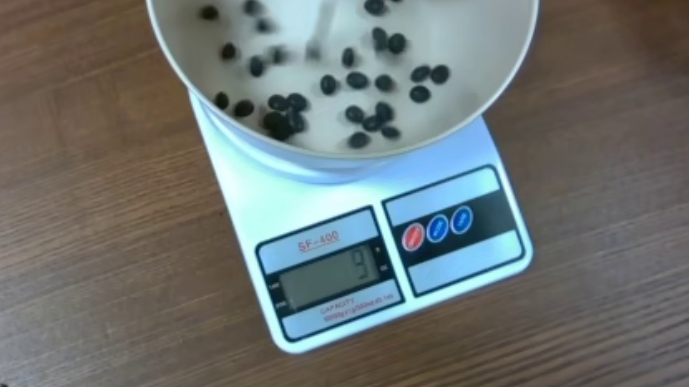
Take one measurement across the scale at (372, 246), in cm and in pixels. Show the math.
Real size ≈ 14.9 cm
Edges: (236, 229), (490, 139)
Apparent size = sqrt((490 - 236)^2 + (229 - 139)^2) = 269 px
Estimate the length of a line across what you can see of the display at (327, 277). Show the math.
Real size ≈ 5.2 cm
Edges: (284, 293), (375, 260)
Apparent size = sqrt((375 - 284)^2 + (293 - 260)^2) = 97 px
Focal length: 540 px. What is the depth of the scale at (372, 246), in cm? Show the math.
Distance from the camera = focal length * real size / apparent size = 540 * 14.9 / 269 = 29.9 cm
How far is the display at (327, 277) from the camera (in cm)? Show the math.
Distance from the camera = focal length * real size / apparent size = 540 * 5.2 / 97 = 28.9 cm
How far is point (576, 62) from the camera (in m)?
0.335
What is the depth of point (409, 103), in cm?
28.2
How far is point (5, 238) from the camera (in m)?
0.307
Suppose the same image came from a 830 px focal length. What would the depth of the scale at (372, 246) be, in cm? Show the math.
Distance from the camera = focal length * real size / apparent size = 830 * 14.9 / 269 = 46.0 cm
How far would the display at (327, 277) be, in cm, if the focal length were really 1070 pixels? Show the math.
Distance from the camera = focal length * real size / apparent size = 1070 * 5.2 / 97 = 57.4 cm
